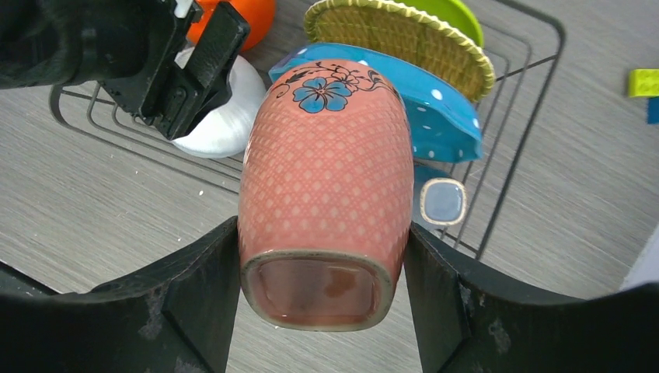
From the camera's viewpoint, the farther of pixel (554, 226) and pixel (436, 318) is pixel (554, 226).
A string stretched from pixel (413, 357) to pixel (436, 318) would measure 37.6 cm.
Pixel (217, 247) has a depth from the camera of 10.4 cm.
